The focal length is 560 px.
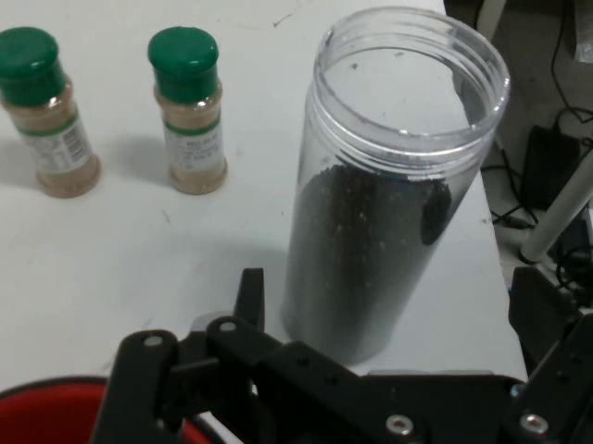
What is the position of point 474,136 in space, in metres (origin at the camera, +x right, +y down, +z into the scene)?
(0.052, -0.025, 0.165)

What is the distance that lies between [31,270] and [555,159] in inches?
39.91

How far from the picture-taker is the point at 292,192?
367 mm

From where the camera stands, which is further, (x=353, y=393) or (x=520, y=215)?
(x=520, y=215)

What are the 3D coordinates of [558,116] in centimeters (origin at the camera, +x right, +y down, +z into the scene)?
(54.5, -22.1, 118.3)

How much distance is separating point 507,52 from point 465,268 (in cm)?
111.5

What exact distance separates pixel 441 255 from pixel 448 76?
0.175 metres

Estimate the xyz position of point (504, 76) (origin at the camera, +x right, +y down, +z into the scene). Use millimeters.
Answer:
(64, -45, 176)

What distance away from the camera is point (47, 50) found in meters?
0.283

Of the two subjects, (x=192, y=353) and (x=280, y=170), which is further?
(x=280, y=170)

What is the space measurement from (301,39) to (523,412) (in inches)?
15.85

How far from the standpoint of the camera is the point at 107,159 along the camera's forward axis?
1.223 feet

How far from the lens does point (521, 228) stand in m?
1.033

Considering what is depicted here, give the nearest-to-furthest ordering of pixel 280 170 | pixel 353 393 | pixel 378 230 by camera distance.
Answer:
pixel 353 393 → pixel 378 230 → pixel 280 170

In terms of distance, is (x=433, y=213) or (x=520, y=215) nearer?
(x=433, y=213)

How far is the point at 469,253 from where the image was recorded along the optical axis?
345mm

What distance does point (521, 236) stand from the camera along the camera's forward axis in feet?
3.369

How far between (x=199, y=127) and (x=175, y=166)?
1.61 inches

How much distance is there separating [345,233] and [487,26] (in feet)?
3.478

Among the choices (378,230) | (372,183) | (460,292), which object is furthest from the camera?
(460,292)

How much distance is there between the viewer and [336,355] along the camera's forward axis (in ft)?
0.963

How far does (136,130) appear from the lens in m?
0.389

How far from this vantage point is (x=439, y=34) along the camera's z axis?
0.187m
